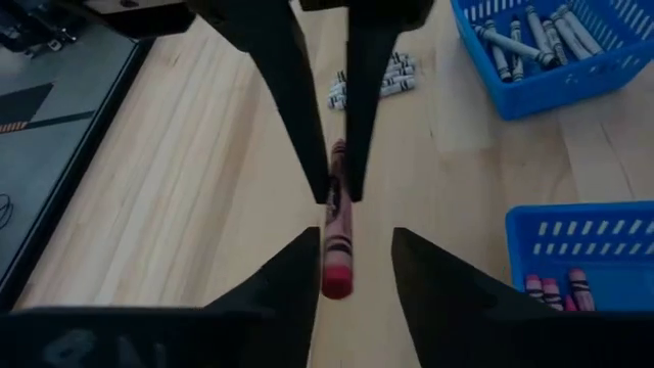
[request] From the viewpoint of someone facing the lens, which side is the maroon crayon @ (553, 294) on when compared to the magenta crayon @ (337, 260), left or right?
a: left
b: right
[reply] a
[request] To push the magenta crayon @ (337, 260) away from the maroon crayon @ (553, 294), which side of the magenta crayon @ (337, 260) does my hand go on, left or right, from the camera's view?
a: left
b: right
[reply] b
[request] Suppose the silvery grey crayon @ (498, 54) gets bumped rightward in the photo. Does that move it toward the centre?
a: yes
b: no
[reply] b
[request] Which side of centre would the silvery grey crayon @ (498, 54) appear on in a copy of this photo wrongly mirrored left-to-right twice, right or left?
a: left
b: right
[reply] b
